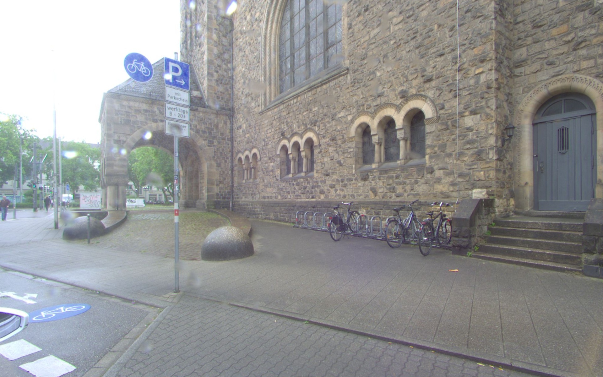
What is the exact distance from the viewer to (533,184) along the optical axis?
25.5 ft

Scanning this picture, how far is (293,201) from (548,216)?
9.37 meters

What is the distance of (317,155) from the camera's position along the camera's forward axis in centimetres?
1304

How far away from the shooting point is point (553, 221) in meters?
6.90

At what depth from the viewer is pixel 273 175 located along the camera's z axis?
53.0 ft

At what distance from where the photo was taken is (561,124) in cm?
739

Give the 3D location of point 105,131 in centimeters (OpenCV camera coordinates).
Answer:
(-1172, -359, 1835)

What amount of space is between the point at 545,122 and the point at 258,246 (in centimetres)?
801

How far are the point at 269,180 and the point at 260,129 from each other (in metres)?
2.98

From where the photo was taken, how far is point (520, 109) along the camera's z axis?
25.7 feet

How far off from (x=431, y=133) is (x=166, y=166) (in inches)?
2570

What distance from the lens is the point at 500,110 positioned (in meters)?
7.47

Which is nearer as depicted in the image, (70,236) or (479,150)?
(479,150)

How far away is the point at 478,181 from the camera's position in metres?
7.65

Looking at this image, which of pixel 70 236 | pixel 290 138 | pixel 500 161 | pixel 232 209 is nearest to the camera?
pixel 500 161

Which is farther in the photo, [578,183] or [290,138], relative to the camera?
[290,138]

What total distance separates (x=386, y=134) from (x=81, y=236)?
1116 centimetres

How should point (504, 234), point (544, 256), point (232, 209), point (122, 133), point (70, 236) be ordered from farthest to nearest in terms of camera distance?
point (232, 209) > point (122, 133) > point (70, 236) > point (504, 234) > point (544, 256)

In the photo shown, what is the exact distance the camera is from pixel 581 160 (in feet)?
23.2

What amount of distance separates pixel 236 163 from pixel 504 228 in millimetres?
16028

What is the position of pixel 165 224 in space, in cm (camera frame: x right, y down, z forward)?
(-607, 130, 1369)

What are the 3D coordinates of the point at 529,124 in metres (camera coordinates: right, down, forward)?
(5.74, -1.68, 7.76)

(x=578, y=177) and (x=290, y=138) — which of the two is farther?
(x=290, y=138)
